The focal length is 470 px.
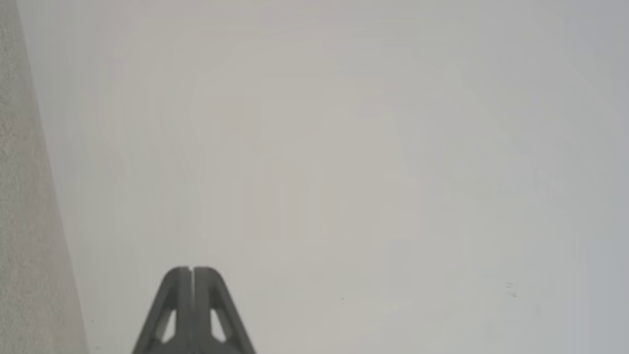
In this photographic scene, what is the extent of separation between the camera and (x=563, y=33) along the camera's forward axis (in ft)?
1.657

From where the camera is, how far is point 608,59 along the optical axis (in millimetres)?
515

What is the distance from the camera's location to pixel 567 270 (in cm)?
64.8

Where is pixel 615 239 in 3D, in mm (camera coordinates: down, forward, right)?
(74, 626, 341)

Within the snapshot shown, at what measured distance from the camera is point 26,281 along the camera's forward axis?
0.287 metres

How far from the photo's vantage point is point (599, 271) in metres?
0.651

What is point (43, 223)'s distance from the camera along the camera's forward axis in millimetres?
332

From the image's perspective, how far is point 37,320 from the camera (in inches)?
12.07

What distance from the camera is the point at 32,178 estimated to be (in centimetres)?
31.1

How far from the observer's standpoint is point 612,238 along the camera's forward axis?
0.625m
